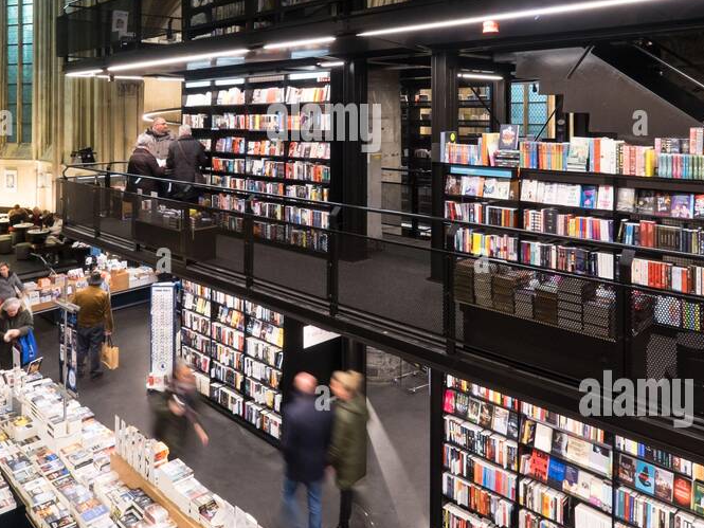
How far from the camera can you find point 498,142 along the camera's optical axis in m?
5.43

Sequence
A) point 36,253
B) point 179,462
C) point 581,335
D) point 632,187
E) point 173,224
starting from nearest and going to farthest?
point 581,335
point 632,187
point 179,462
point 173,224
point 36,253

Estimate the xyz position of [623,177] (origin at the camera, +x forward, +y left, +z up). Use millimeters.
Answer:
(4709, -2169, 730)

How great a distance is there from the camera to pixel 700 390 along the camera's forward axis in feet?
11.6

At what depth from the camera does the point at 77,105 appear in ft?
54.3

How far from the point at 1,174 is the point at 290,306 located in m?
19.2

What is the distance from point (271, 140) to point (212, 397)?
13.0 ft

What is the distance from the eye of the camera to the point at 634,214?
4.75m

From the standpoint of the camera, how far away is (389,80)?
7694 millimetres

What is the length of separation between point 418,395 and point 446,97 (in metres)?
4.84

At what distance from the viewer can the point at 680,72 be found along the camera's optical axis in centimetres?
490

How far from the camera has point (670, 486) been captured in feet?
15.5

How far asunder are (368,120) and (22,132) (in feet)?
58.8

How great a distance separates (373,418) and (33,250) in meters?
11.4

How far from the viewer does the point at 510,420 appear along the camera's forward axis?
5.49 m

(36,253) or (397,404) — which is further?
(36,253)

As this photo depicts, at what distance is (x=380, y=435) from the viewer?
8095mm

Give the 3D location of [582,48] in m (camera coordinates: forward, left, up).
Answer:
(5.08, -2.08, 1.97)

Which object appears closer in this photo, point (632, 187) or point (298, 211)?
point (632, 187)

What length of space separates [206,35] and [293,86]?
178 cm

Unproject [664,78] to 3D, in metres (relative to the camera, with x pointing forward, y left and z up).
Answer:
(5.00, -2.72, 1.64)

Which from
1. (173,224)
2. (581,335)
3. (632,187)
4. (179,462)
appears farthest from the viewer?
(173,224)
